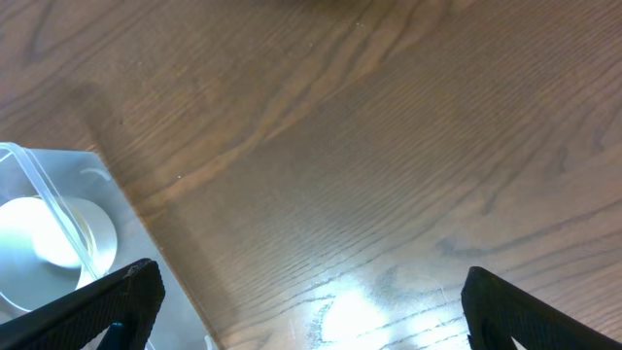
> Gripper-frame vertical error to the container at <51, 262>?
down: 17.2 centimetres
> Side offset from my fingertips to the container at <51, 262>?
left: 29.8 centimetres
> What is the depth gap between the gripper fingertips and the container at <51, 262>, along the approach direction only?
21.0 centimetres
